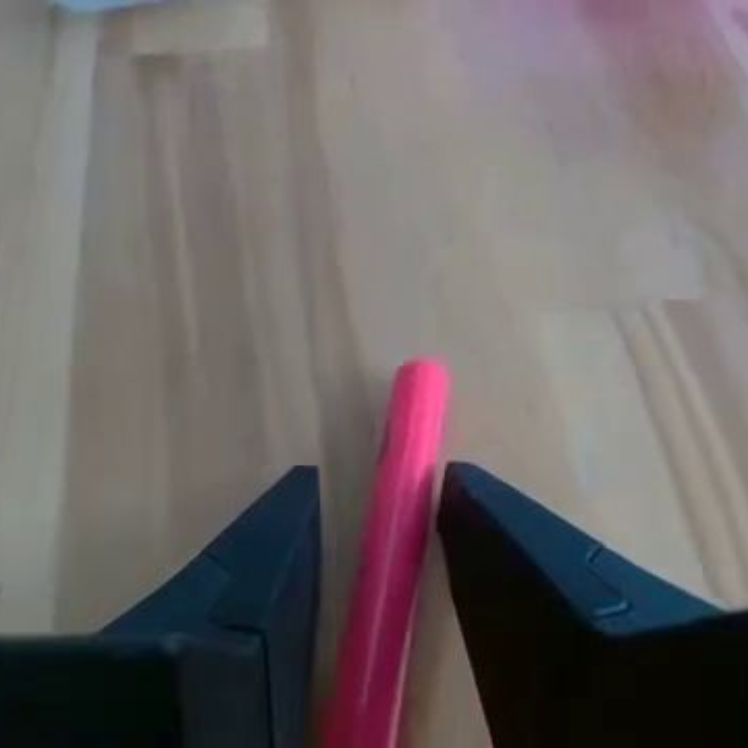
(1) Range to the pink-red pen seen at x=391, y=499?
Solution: 10.5 cm
